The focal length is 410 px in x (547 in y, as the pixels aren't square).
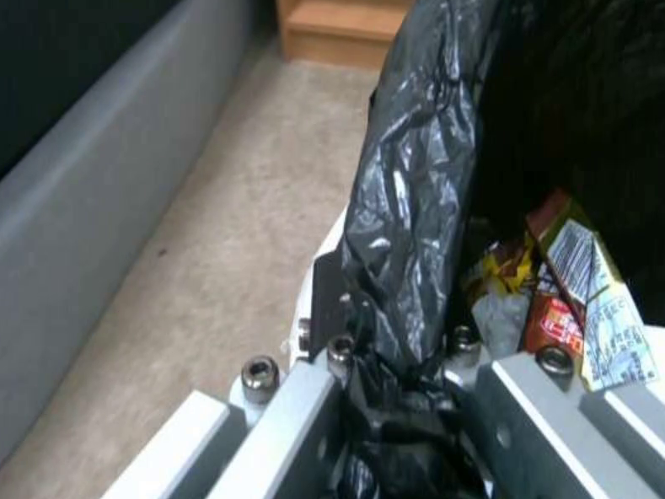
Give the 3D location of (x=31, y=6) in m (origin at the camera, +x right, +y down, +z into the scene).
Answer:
(-0.291, -0.177, 0.393)

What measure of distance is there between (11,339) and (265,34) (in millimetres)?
660

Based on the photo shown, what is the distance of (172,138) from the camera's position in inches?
23.89

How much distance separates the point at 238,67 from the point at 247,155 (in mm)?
181

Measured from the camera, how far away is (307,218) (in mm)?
612

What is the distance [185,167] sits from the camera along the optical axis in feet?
2.16

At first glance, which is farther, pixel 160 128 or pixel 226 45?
pixel 226 45

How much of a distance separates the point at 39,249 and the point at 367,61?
1.978 feet

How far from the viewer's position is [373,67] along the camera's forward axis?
81.5cm

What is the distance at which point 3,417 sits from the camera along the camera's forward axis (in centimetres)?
42.2

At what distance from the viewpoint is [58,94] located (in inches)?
17.26

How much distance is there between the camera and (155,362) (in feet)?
1.63

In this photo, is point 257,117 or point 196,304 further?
point 257,117

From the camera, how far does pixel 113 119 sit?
483 mm

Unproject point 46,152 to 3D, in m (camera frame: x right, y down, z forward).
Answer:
(-0.298, -0.075, 0.425)

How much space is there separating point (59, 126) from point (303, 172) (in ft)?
1.10

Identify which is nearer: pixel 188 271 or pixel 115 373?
pixel 115 373

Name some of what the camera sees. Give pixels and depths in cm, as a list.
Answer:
- wrappers (582, 297): 20.4 cm
